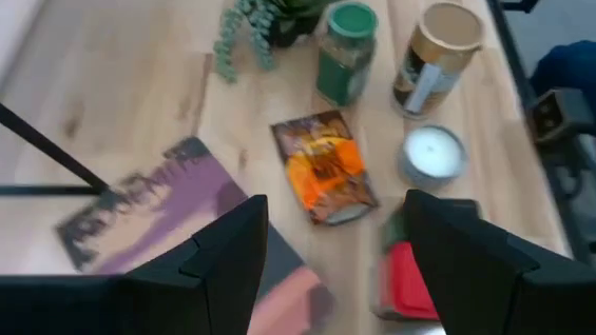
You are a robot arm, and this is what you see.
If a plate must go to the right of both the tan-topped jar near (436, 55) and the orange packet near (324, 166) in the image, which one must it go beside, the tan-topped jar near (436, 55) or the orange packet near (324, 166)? the tan-topped jar
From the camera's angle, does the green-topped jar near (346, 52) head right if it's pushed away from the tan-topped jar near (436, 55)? no
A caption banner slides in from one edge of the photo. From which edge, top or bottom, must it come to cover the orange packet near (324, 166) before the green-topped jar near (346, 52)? bottom
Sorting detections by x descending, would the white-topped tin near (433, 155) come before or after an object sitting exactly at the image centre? before
